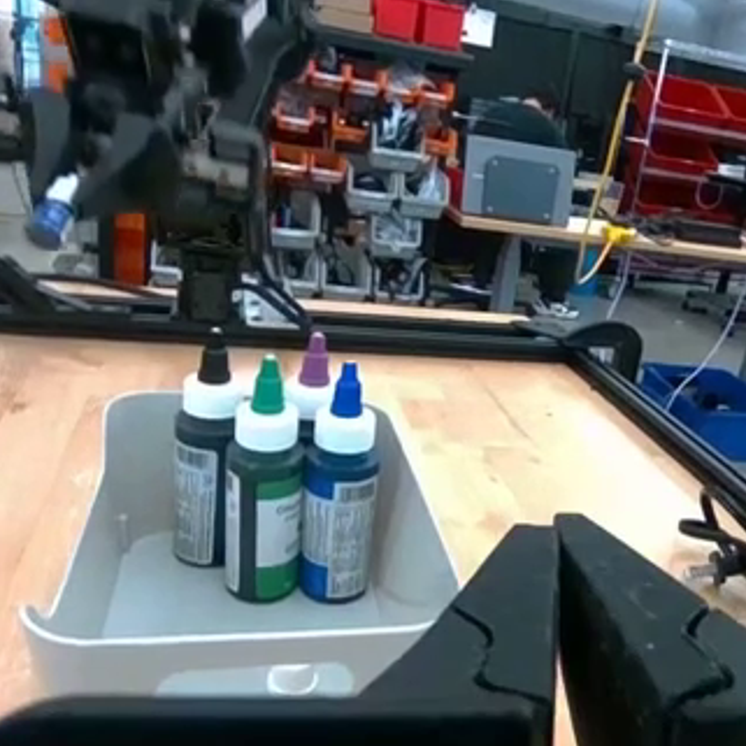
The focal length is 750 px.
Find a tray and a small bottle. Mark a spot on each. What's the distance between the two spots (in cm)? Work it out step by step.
Tray: pixel (133, 642), depth ≈ 21.8 cm
Small bottle: pixel (345, 456), depth ≈ 33.6 cm
Gap in the image plane ≈ 6.3 cm
Depth gap = 33.6 - 21.8 = 11.8 cm
Total distance = sqrt(gap in the image plane^2 + depth gap^2) = sqrt(6.3^2 + 11.8^2) = 13.4 cm
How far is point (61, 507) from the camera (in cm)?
41.2
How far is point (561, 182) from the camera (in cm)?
231.8
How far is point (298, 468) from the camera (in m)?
0.339
